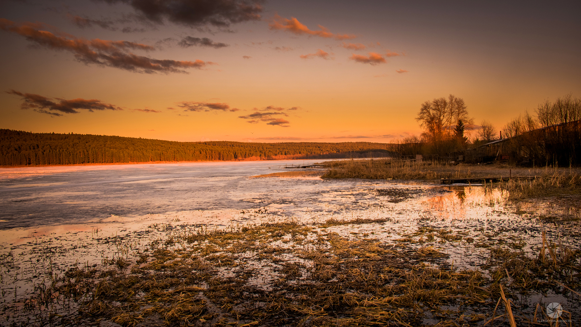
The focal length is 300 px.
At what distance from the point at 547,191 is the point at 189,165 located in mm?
70258

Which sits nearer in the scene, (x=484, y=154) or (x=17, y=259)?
(x=17, y=259)

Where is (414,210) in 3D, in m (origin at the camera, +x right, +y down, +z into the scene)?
(3.66, 1.37, 8.86)

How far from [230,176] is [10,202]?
16.3 m

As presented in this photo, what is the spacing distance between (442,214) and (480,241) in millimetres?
2799

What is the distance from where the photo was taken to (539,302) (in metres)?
3.13

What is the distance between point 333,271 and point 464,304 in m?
1.55

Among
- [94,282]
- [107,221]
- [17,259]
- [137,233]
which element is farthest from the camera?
[107,221]

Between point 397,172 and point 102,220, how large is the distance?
19.6 meters

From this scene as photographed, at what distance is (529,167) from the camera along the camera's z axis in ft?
71.7

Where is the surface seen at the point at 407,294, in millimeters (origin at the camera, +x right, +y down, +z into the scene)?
(1295, 1447, 3324)

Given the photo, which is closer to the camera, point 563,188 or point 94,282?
point 94,282

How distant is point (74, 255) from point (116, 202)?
7.44 meters

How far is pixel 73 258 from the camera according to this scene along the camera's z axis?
515 centimetres

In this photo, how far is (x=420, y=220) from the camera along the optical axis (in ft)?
24.1

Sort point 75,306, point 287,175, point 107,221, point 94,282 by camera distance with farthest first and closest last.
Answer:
point 287,175 > point 107,221 > point 94,282 > point 75,306

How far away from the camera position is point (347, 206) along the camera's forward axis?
388 inches

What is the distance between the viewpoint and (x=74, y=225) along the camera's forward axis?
7.82 m

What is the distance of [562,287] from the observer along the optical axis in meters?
3.45

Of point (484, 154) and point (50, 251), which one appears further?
point (484, 154)

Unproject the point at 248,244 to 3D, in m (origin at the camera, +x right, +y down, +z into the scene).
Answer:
(-0.78, 1.51, 5.64)

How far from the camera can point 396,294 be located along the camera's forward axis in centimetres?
344

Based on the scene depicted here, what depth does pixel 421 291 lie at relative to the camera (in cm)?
332
